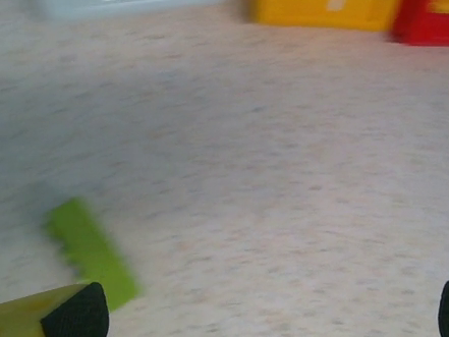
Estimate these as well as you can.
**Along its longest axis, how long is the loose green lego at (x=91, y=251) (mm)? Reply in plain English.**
62 millimeters.

